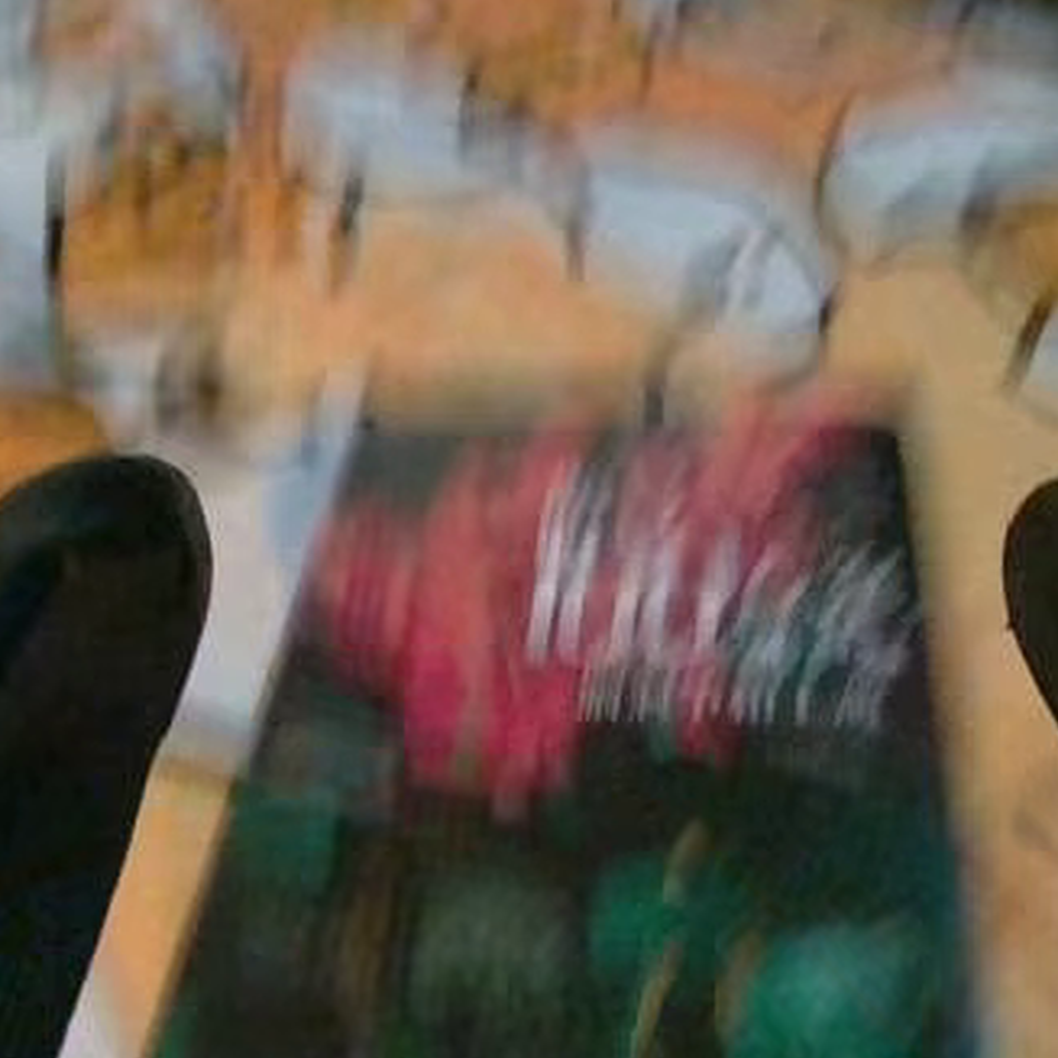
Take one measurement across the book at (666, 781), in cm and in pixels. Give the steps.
Actual size ≈ 13.5 cm
Edges: (244, 781), (939, 781)
Size in pixels = 939 − 244 = 695 px
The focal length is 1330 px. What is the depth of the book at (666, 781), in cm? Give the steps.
Distance = focal length × actual size / size in pixels = 1330 × 13.5 / 695 = 25.8 cm
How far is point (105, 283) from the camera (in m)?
0.411
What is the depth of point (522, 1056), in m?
0.222
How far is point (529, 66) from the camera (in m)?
0.568
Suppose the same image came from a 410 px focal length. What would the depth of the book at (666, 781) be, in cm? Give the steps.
Distance = focal length × actual size / size in pixels = 410 × 13.5 / 695 = 8.0 cm
